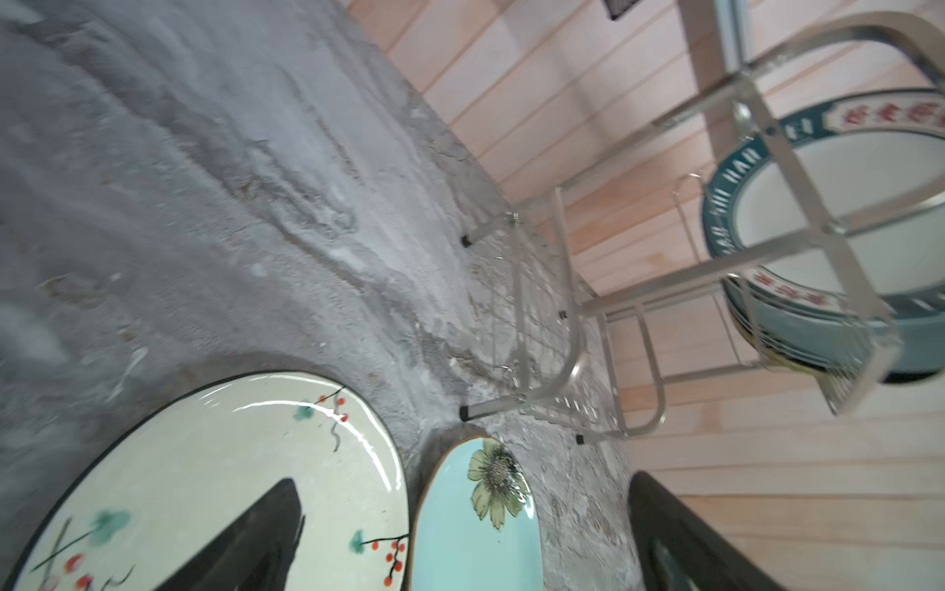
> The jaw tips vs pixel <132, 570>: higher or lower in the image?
higher
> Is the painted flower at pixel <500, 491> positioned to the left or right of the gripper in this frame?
right
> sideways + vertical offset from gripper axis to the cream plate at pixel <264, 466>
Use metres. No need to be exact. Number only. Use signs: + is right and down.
-0.12, 0.09
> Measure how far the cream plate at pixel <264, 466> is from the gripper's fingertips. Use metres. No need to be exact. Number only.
0.17
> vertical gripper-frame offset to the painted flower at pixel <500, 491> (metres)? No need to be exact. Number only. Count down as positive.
0.25
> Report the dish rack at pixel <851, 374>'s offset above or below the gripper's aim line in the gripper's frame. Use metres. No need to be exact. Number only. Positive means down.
0.11
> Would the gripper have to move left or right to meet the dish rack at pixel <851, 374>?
right
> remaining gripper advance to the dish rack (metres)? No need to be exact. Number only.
0.19
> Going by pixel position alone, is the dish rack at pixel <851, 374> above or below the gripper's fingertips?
above
